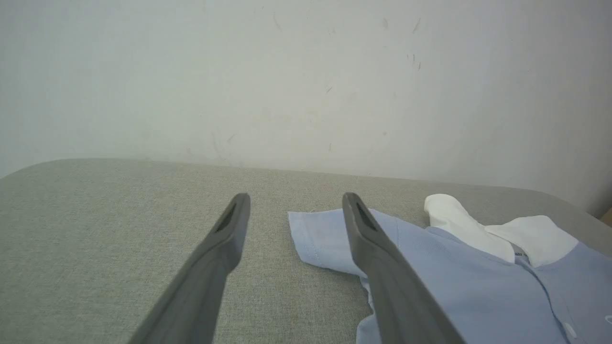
The z-distance from the camera to the spot at pixel (234, 109) is 0.51 m.
The spot at pixel (312, 229) sits 0.26 m from the camera.
Along the camera's viewing axis, the spot at pixel (137, 231) is 0.24 m out.
